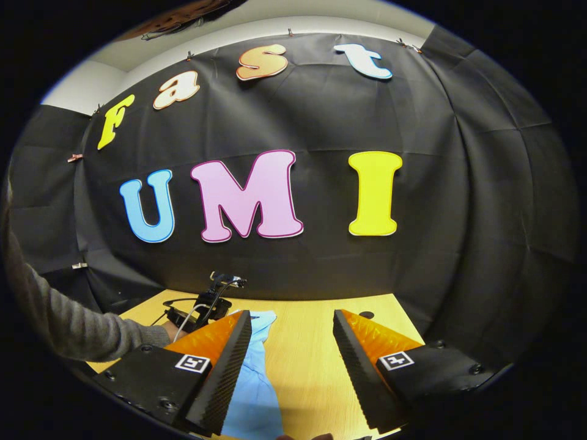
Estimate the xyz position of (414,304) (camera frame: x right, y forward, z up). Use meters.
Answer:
(0.511, 0.632, -0.392)

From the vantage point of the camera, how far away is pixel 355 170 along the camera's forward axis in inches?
22.29

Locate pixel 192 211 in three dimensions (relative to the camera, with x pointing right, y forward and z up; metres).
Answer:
(-0.362, 0.641, 0.036)

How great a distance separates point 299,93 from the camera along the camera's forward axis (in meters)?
0.52

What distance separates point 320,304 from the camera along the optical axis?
66.1cm

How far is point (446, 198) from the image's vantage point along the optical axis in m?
0.54

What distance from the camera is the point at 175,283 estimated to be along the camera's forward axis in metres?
0.73

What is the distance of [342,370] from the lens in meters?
0.31

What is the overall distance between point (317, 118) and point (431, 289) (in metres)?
0.84

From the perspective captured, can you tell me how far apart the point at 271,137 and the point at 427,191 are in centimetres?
55.4

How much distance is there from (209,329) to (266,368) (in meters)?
0.40

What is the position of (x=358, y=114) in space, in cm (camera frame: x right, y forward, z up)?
(21.1, 52.2, 38.6)

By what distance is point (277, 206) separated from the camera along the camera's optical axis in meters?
0.61

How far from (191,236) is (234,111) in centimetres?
54.0

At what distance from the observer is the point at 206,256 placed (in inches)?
26.99

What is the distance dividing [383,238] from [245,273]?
51.2 cm

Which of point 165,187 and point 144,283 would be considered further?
point 144,283

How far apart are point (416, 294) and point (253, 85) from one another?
1093 mm

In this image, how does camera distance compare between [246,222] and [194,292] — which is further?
[194,292]

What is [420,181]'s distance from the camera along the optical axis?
543 millimetres

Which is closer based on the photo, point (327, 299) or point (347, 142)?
point (347, 142)
